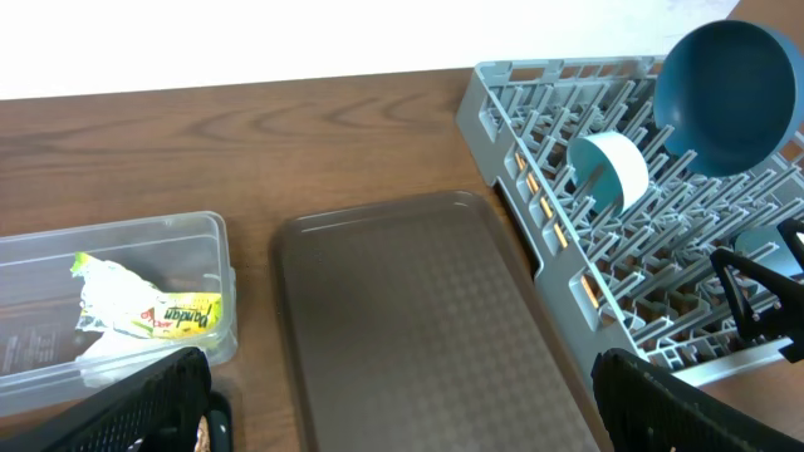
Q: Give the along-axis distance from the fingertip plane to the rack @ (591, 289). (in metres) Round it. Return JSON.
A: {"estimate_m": 0.32}
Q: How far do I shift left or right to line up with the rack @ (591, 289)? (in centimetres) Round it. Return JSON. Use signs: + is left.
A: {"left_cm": -22}
